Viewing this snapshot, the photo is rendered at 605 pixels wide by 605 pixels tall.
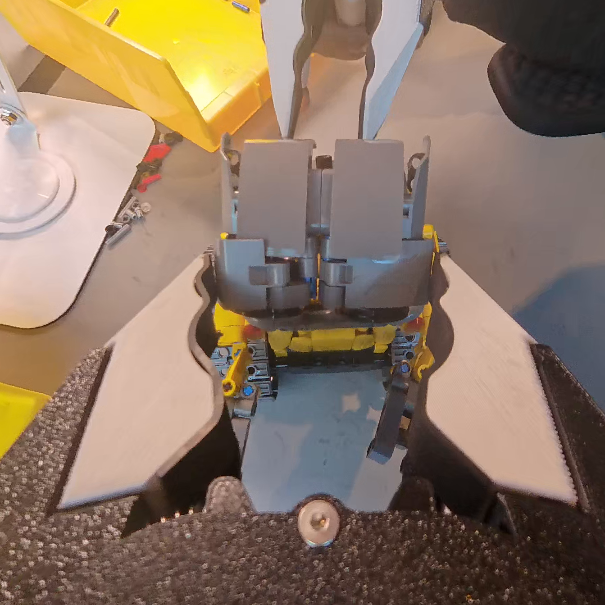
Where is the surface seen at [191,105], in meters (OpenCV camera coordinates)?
(-0.083, -0.152, 0.282)

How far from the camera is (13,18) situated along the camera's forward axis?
36.0cm

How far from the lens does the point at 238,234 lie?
12.4 centimetres

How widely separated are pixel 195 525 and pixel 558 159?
1.363 feet

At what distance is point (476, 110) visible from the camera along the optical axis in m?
0.353

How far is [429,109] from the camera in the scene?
0.356 m

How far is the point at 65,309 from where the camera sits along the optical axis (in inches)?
11.78

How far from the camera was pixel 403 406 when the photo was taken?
16.3 cm

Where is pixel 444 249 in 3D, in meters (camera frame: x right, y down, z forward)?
(0.071, -0.026, 0.172)

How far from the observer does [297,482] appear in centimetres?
24.8

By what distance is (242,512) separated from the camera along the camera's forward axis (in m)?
0.058

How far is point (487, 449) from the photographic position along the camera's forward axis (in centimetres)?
6.4

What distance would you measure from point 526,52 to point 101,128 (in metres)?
0.408

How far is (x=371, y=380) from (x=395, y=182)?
0.180 metres

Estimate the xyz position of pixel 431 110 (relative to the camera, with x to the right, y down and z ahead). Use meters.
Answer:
(0.134, -0.197, 0.356)
